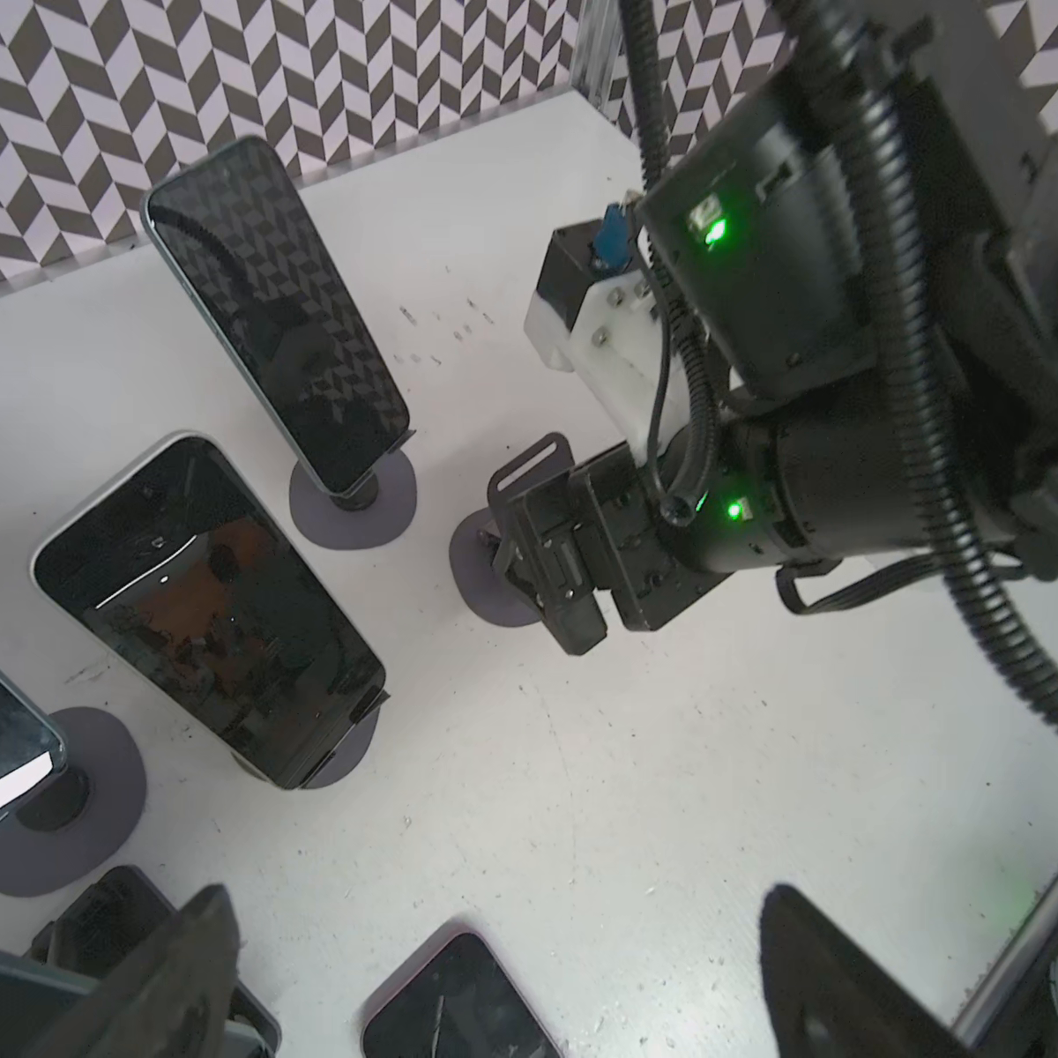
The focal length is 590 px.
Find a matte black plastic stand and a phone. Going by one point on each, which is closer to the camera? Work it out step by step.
Matte black plastic stand: at (65, 831), depth ≈ 30.0 cm
Phone: at (230, 229), depth ≈ 26.4 cm
Compare the depths: 26.4 < 30.0
Closer to the camera: phone
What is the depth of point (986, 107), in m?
0.113
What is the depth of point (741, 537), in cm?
19.9
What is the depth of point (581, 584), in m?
0.243
